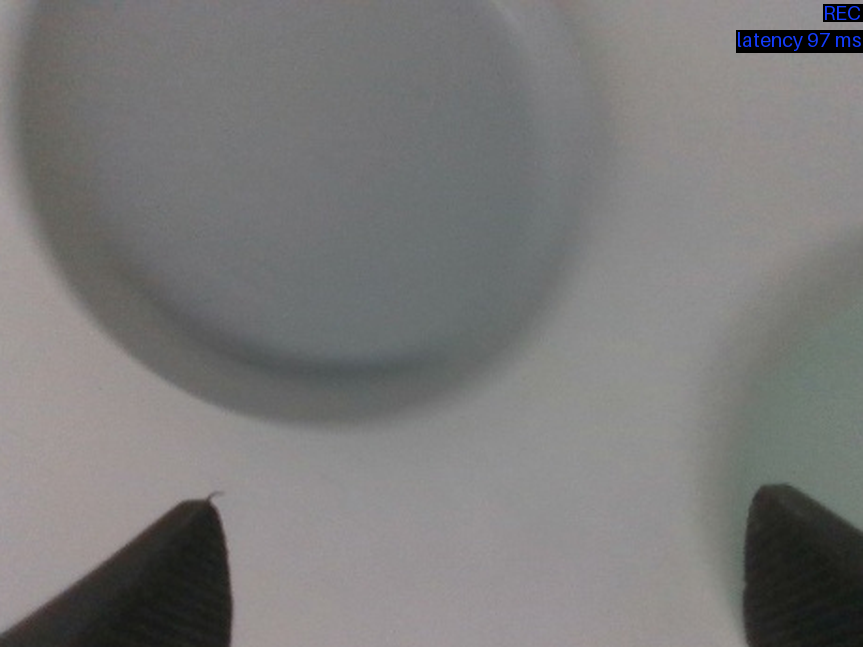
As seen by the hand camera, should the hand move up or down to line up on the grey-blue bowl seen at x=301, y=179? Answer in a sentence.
The gripper should go up.

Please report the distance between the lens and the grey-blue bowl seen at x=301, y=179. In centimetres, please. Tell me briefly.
About 28.7 centimetres.

